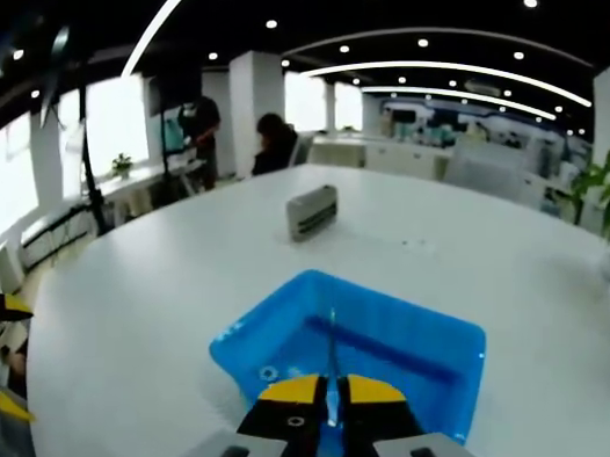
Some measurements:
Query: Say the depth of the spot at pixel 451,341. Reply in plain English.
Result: Maybe 15 cm.
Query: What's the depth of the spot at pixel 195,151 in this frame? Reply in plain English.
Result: 234 cm from the camera.
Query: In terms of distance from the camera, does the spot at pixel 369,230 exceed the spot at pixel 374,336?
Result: Yes
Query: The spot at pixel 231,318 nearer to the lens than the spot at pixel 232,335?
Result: No
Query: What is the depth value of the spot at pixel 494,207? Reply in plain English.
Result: 55 cm from the camera.
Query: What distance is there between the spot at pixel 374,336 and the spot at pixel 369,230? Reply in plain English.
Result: 26 cm or so.
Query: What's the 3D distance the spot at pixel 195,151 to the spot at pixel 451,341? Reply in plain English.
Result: I get 270 cm.
